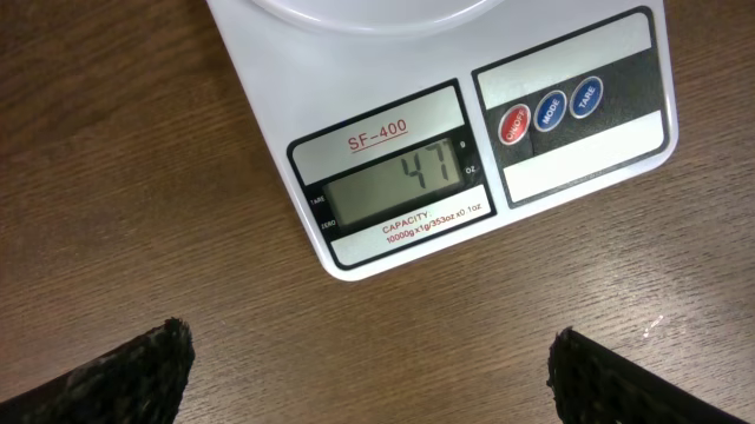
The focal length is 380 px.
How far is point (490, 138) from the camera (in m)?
0.148
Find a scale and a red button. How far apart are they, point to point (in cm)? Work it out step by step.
Scale: pixel (454, 112), depth ≈ 14.5 cm
Red button: pixel (514, 121), depth ≈ 14.7 cm
Difference across the image ≈ 2.4 cm
Depth difference = 14.7 - 14.5 = 0.2 cm
Distance = √(difference across the image² + depth difference²) = √(2.4² + 0.2²) = 2.4 cm
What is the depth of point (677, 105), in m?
0.166
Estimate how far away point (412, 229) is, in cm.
15.6
